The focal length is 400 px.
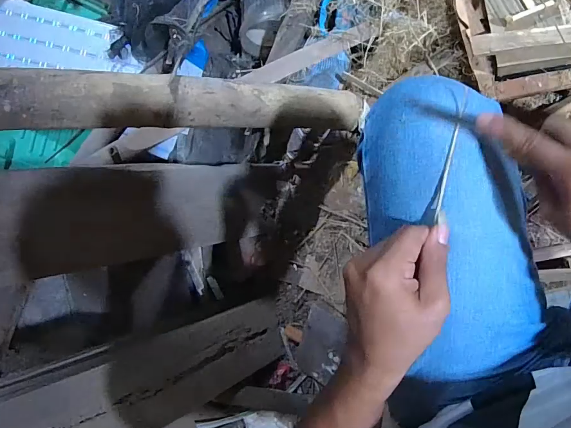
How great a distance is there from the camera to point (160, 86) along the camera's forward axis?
1.772ft

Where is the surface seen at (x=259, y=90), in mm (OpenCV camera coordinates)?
(-51, -203, 648)

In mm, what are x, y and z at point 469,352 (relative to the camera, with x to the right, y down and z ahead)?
(167, 138, 336)

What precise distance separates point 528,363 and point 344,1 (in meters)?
0.737

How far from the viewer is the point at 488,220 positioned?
0.971 ft

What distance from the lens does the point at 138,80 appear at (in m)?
0.538

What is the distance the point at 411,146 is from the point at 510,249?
0.432ft

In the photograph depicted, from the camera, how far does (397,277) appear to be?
0.264 metres

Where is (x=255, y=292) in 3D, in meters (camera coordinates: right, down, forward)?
(-0.081, 0.193, 0.985)

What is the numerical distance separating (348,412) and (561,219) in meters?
0.239

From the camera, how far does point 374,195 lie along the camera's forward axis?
0.348m

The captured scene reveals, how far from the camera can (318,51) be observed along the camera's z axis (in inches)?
29.25

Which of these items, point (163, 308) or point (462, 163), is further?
point (163, 308)

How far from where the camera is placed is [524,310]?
343mm

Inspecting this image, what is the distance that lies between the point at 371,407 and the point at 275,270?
703mm

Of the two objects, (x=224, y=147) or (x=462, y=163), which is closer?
(x=462, y=163)

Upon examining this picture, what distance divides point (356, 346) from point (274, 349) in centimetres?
76.7

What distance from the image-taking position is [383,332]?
0.274 meters

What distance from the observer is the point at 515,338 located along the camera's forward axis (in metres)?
0.347

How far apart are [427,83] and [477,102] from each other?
0.047 metres
